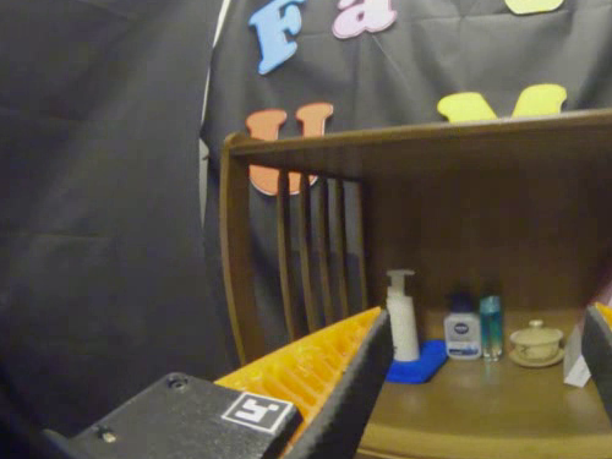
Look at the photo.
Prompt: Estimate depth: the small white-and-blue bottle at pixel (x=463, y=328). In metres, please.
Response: 0.59

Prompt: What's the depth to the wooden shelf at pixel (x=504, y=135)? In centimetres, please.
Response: 29

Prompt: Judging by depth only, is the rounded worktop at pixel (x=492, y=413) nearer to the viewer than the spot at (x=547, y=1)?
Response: Yes

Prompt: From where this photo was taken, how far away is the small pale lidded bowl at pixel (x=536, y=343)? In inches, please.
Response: 19

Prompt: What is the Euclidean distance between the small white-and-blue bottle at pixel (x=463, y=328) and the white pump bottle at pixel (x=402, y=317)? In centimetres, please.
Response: 10

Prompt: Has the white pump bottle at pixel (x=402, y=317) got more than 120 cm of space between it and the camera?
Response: No

